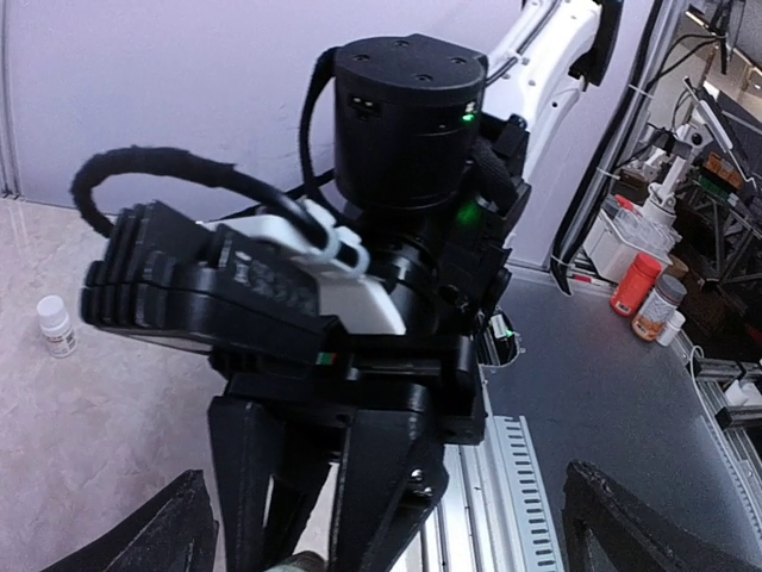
[request] how far to the small white bottle located at (x=56, y=328) from the fingertips
[reply] 38.3 centimeters
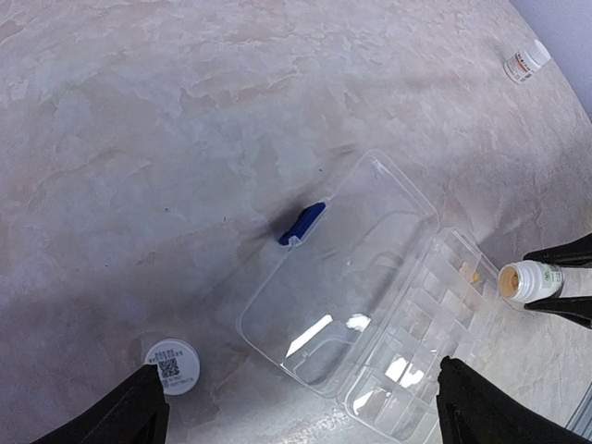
[request] how far to the small white round cap located at (x=176, y=358) from the fingertips
[reply] 6.7 centimeters
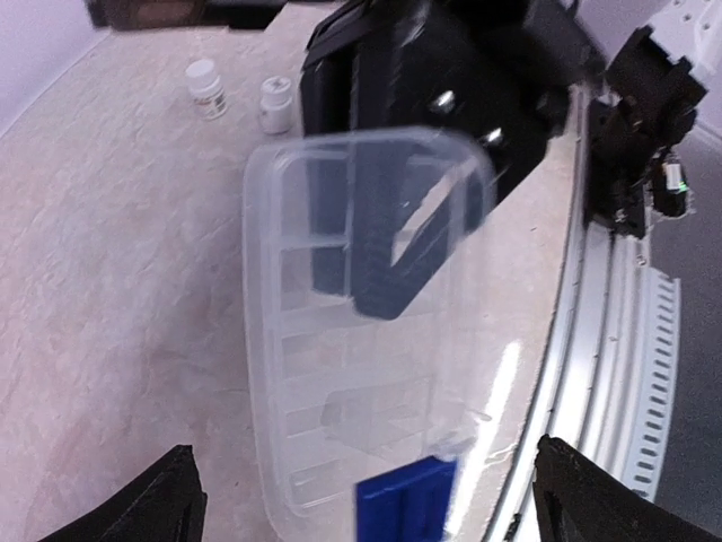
[request] how far to the small white bottle located at (x=201, y=76) from the fingertips
[reply] 36.2 centimeters
